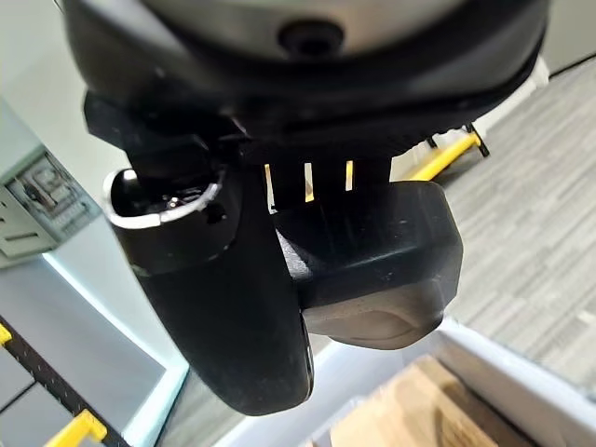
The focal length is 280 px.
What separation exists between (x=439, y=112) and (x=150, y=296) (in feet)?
0.237

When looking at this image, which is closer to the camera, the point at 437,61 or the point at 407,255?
the point at 437,61

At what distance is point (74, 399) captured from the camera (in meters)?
0.789

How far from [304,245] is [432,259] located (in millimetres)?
38

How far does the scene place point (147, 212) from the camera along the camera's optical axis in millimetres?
60

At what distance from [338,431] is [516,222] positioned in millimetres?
1242

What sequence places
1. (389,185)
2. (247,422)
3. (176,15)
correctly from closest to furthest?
1. (176,15)
2. (389,185)
3. (247,422)

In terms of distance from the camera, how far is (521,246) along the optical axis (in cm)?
106.9

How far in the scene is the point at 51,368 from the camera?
2.591ft

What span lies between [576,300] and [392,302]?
100.1cm

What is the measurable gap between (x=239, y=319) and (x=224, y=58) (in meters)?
0.055

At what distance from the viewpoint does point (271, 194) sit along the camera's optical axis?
4.15 inches

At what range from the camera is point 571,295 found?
0.776 meters

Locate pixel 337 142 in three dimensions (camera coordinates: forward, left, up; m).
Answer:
(0.063, -0.009, 0.020)

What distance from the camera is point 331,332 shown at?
96 mm

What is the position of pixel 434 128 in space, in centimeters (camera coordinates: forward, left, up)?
(5.7, -2.8, 2.1)

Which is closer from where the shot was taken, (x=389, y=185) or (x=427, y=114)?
(x=427, y=114)

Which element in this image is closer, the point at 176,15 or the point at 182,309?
the point at 176,15

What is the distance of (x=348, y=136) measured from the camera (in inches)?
2.25

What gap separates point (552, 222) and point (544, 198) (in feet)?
0.676

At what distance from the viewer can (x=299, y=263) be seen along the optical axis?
0.083 meters

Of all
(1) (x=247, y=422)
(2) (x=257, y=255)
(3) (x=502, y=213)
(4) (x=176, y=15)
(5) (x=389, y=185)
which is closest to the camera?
(4) (x=176, y=15)

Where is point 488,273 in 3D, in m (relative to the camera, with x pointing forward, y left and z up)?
(1.071, -0.723, -0.159)
